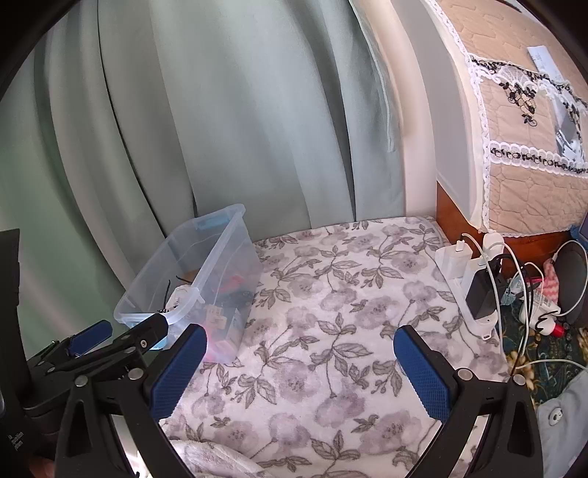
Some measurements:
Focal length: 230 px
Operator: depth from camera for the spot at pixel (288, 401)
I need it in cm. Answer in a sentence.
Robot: The range from the camera to the spot at pixel (288, 401) is 27.4 cm.
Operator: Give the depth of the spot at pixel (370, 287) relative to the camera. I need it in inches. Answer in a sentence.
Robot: In camera coordinates, the spot at pixel (370, 287) has a depth of 15.4 in.
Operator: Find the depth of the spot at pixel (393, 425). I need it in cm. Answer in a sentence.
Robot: The spot at pixel (393, 425) sits 20.2 cm from the camera.
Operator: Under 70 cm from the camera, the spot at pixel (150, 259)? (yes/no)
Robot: Yes.
